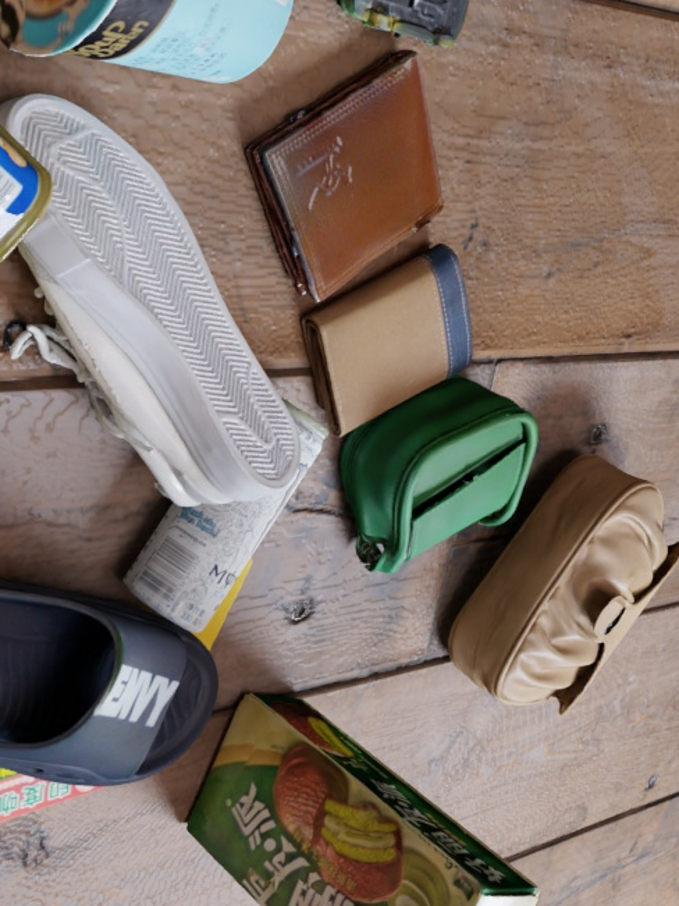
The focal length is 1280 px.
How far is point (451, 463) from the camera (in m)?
0.84
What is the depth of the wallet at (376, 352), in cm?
82.0
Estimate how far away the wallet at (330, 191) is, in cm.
75.0
